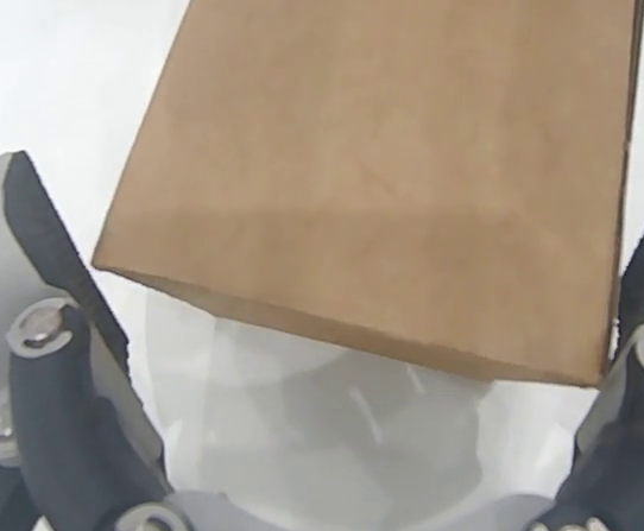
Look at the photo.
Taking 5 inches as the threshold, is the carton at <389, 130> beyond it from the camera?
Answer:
No.
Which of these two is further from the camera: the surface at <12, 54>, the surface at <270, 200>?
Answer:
surface at <12, 54>
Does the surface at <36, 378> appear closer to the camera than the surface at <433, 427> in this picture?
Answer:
Yes.
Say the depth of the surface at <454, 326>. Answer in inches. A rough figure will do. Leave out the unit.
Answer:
4
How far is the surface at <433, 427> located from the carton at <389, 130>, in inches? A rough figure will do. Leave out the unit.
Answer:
4
